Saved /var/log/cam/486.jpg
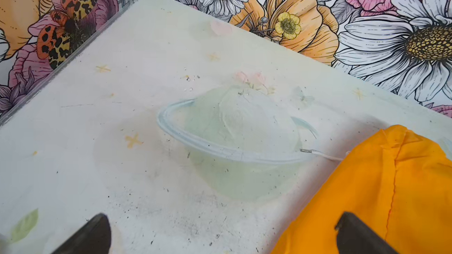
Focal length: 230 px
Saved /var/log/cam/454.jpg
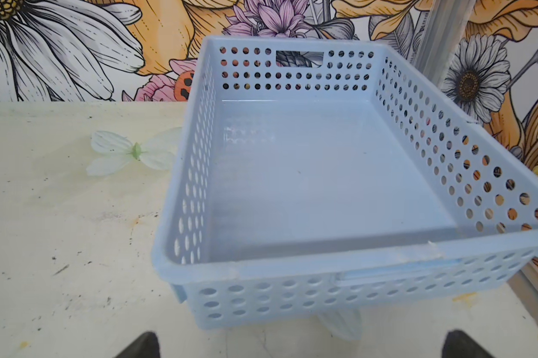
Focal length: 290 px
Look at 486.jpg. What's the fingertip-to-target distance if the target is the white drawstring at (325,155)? It's 34.6 cm.
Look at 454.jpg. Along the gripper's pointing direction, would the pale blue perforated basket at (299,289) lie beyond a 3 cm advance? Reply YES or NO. YES
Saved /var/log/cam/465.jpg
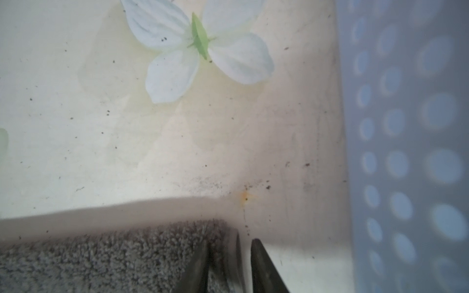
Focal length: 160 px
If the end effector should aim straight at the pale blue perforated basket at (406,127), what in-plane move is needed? 6.0 cm right and 7.0 cm up in the tool frame.
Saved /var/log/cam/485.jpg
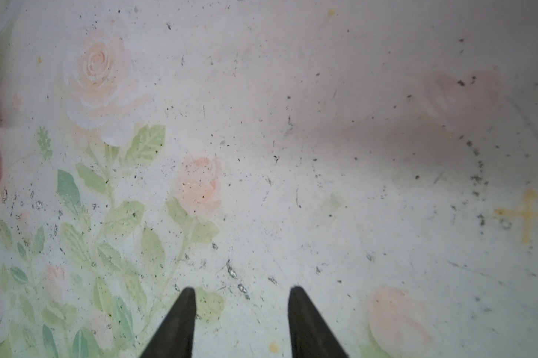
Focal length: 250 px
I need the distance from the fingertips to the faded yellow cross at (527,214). Close to 15.6 cm.
